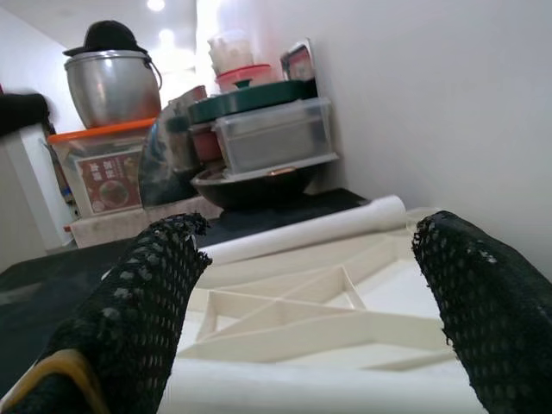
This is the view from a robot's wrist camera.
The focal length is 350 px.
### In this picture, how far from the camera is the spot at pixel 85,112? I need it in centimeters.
110.4 cm

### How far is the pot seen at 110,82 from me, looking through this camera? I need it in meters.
1.082 m

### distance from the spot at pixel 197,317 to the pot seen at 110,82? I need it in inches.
37.4 in

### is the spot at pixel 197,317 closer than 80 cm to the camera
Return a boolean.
True

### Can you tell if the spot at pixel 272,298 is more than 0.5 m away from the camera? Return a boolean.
False

